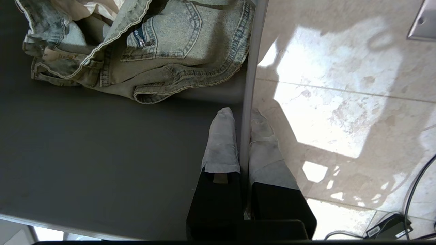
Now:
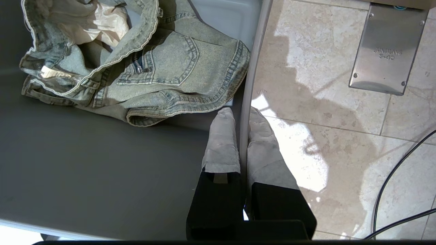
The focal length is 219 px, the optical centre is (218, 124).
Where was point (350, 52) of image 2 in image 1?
out of view
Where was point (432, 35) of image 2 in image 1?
out of view
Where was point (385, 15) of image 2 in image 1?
out of view
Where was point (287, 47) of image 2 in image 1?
out of view
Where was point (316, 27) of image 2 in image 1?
out of view
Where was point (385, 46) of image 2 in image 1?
out of view
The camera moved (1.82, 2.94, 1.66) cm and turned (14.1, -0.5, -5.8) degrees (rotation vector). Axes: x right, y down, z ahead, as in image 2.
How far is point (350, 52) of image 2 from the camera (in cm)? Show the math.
In image 1: out of view, so can't triangulate
Depth ≈ 59.0 cm
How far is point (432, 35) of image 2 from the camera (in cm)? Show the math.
In image 1: out of view, so can't triangulate
Depth ≈ 55.2 cm
